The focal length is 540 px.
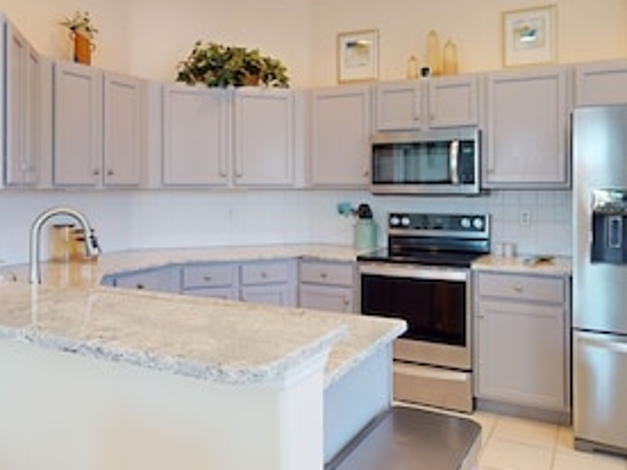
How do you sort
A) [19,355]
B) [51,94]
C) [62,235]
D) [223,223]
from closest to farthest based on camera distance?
1. [19,355]
2. [51,94]
3. [62,235]
4. [223,223]

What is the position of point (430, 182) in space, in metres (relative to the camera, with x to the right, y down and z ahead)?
(0.82, -0.38, 3.69)

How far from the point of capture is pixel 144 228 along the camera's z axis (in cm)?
424

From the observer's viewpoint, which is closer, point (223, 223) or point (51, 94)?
point (51, 94)

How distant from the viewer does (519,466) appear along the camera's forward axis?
2.80 m

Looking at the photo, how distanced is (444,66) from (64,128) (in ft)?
8.53

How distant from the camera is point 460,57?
393 centimetres

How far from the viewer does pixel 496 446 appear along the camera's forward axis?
3023 millimetres

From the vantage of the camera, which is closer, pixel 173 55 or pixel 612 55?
pixel 612 55

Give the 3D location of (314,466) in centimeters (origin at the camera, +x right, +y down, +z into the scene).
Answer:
(1, 47, 117)

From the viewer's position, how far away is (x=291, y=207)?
15.1 ft

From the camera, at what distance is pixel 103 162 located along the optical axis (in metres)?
3.52

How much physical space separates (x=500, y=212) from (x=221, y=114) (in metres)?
2.19

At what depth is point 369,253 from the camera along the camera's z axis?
4.00 m

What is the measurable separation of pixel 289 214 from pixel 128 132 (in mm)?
1486

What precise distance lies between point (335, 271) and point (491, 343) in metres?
1.15

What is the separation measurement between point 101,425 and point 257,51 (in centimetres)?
363

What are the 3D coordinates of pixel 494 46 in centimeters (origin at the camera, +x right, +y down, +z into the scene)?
(134, -141, 382)

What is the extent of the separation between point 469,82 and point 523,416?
217cm

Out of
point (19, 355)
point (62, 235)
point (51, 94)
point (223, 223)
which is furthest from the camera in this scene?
point (223, 223)

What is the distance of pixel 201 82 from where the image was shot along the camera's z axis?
4034 millimetres

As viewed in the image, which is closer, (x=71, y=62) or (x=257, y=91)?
(x=71, y=62)

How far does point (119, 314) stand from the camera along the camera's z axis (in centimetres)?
141
